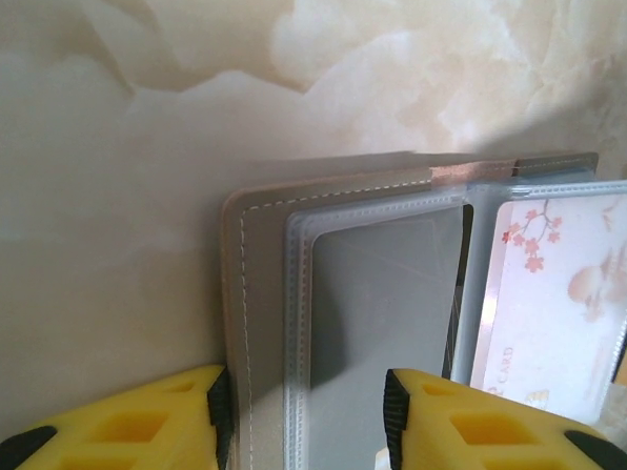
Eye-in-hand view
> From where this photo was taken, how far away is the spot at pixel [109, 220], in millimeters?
71
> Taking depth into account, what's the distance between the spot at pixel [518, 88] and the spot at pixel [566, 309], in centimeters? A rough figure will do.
7
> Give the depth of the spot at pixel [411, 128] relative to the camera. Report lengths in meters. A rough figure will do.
0.11
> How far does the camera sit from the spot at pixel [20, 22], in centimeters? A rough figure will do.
6
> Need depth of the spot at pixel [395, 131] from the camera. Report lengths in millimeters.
104
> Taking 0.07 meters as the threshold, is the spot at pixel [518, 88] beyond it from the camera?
yep
